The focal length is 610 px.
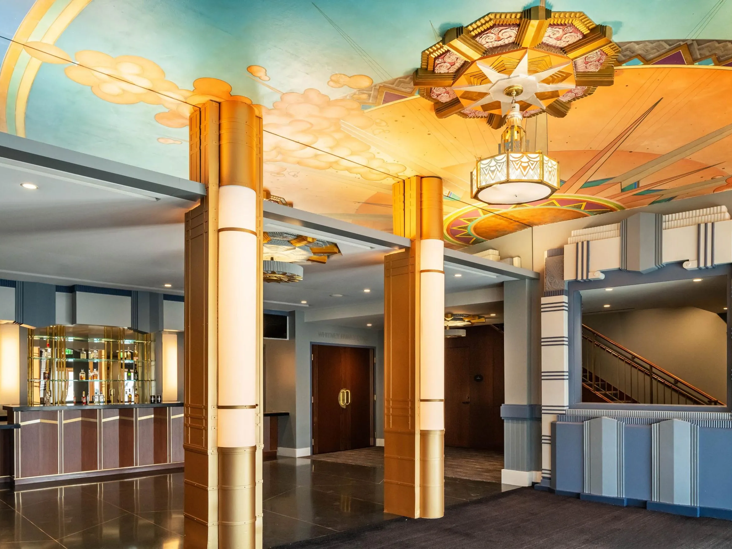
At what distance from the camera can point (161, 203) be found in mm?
5344

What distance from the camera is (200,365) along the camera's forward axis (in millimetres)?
5101

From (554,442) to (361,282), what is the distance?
151 inches

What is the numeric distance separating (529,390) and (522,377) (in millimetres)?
218

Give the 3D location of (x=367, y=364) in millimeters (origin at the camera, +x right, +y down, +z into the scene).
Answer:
(38, 2274, 15321)

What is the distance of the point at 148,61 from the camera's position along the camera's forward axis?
190 inches

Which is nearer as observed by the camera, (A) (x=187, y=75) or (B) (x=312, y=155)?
(A) (x=187, y=75)

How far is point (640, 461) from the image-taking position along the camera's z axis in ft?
25.6

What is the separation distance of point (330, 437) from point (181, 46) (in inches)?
425

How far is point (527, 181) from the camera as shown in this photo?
5.51 metres

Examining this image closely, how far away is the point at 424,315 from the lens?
23.3 ft

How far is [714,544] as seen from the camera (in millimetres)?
6034

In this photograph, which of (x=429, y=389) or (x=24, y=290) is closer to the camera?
(x=429, y=389)

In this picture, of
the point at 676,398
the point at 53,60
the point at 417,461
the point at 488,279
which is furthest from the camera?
the point at 676,398

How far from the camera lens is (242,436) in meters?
5.01

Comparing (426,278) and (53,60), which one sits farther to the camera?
(426,278)

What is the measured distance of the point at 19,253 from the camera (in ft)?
24.9

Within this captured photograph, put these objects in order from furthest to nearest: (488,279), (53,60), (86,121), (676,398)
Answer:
(676,398) → (488,279) → (86,121) → (53,60)

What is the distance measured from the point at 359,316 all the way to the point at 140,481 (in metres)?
5.19

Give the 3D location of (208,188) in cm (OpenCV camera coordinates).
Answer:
(-132, -72, 510)

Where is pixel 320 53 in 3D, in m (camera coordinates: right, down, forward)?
(-0.36, -1.74, 4.79)

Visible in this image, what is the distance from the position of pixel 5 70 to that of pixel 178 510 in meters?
5.16

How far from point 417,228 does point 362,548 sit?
138 inches
